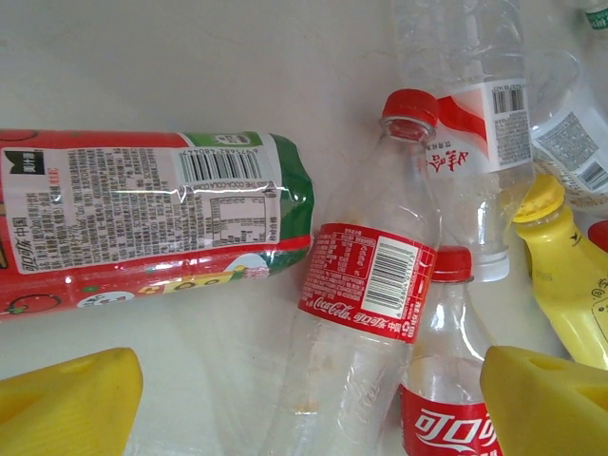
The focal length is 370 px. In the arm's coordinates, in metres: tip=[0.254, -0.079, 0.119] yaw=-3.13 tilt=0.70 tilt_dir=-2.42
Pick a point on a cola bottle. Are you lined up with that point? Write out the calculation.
Cola bottle: pixel (366, 286)
Going straight down, the gripper lands at: (195, 297)
Gap right in the image ≈ 0.059 m
Gap up in the image ≈ 0.007 m
Image right, in the arm's axes = (cos(yaw), sin(yaw)) = (cos(-3.13), sin(-3.13)) = (-1.000, -0.012)
Image up, in the arm's axes = (-sin(yaw), cos(yaw)) = (0.012, -1.000)
Move = gap right × image right + gap up × image up = 0.059 × (-1.000, -0.012) + 0.007 × (0.012, -1.000) = (-0.059, -0.008) m
Target = tip + move = (0.254, -0.079) + (-0.059, -0.008) = (0.195, -0.087) m
Length of the move = √((-0.059)² + (-0.008)²) = 0.060 m
Lined up (within 0.02 m)? 0.060 ≥ 0.02, so no
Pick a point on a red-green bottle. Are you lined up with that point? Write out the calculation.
Red-green bottle: pixel (143, 214)
Going straight down, the gripper lands at: (195, 297)
Gap right in the image ≈ -0.033 m
Gap up in the image ≈ 0.039 m
Image right, in the arm's axes = (cos(yaw), sin(yaw)) = (cos(-3.13), sin(-3.13)) = (-1.000, -0.012)
Image up, in the arm's axes = (-sin(yaw), cos(yaw)) = (0.012, -1.000)
Move = gap right × image right + gap up × image up = -0.033 × (-1.000, -0.012) + 0.039 × (0.012, -1.000) = (0.033, -0.039) m
Target = tip + move = (0.254, -0.079) + (0.033, -0.039) = (0.287, -0.118) m
Length of the move = √(0.033² + (-0.039)²) = 0.051 m
Lined up (within 0.02 m)? 0.051 ≥ 0.02, so no
